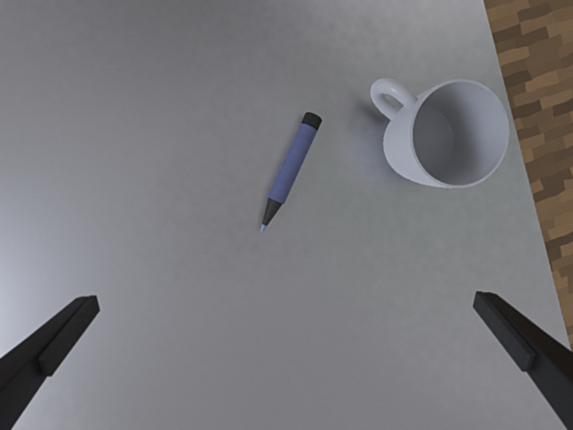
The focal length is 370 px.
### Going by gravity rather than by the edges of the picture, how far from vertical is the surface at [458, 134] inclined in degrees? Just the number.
12

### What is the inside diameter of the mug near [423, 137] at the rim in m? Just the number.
0.069

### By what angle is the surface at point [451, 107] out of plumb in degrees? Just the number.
9

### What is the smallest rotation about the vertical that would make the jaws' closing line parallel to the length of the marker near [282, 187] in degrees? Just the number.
65

